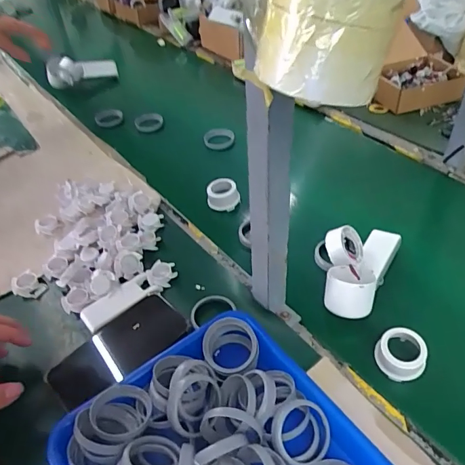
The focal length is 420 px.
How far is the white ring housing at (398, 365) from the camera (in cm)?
46.4
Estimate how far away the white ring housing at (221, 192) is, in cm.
68.7
